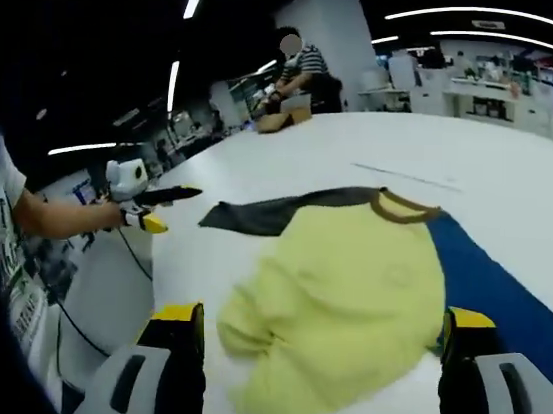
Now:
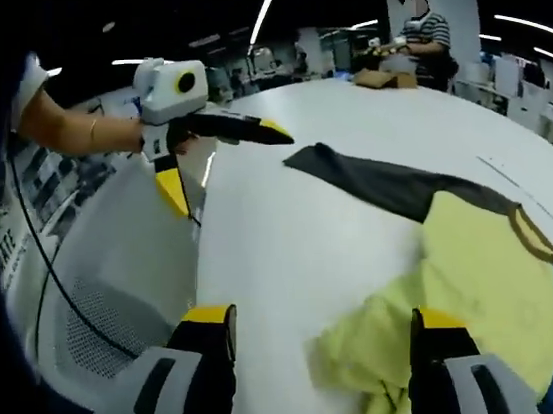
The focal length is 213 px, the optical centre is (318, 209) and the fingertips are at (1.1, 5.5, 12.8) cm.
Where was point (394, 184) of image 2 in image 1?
[274, 214]
